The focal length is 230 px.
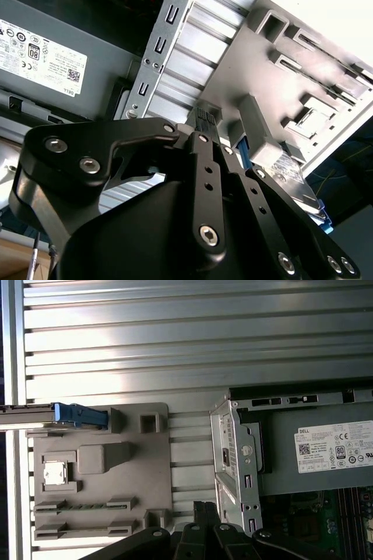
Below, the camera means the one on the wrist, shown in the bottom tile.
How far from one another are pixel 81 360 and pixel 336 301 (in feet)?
1.44

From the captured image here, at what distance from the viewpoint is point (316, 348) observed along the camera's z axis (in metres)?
0.38

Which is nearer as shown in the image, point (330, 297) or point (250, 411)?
point (250, 411)

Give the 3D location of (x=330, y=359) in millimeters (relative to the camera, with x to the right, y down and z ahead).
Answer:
(239, -105, 380)

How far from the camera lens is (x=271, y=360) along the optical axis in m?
0.38

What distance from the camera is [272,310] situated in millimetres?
384

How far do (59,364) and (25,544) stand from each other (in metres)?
0.30

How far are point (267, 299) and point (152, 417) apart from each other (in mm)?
277

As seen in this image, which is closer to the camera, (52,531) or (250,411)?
(250,411)

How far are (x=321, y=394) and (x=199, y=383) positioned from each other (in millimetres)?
202

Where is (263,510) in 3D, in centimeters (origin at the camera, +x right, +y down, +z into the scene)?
(11.6, 13.2, 34.5)

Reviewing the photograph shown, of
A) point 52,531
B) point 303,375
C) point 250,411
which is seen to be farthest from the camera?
point 303,375

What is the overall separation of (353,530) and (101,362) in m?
0.48

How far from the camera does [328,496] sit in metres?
0.35

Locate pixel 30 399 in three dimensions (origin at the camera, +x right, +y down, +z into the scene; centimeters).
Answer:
(-26.1, -3.9, 38.1)

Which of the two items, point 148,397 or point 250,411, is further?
point 148,397

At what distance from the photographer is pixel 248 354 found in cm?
38.1

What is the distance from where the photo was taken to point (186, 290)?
0.39 m

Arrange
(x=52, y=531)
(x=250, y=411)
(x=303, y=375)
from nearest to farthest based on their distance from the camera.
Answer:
(x=250, y=411)
(x=52, y=531)
(x=303, y=375)

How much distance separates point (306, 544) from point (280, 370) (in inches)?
13.02

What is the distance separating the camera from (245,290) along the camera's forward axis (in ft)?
1.27

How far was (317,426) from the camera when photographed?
0.714ft

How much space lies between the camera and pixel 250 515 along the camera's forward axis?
198 millimetres
